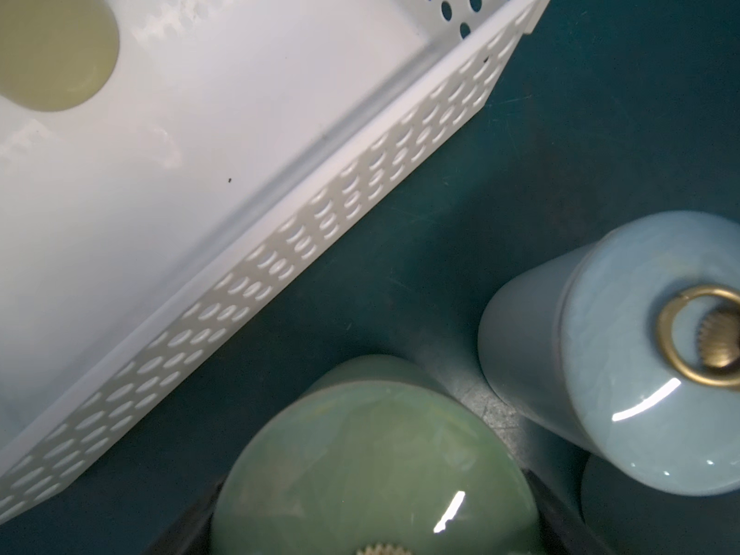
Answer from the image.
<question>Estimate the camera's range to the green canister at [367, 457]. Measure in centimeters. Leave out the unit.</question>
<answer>6.4</answer>
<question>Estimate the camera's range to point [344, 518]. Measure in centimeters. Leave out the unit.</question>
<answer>6.1</answer>
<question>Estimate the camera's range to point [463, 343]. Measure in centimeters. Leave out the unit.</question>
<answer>17.0</answer>
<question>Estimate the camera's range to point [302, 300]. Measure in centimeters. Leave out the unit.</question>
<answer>17.5</answer>
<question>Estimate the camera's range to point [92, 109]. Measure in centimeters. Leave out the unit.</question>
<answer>19.0</answer>
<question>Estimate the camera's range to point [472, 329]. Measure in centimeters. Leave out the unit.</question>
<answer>17.1</answer>
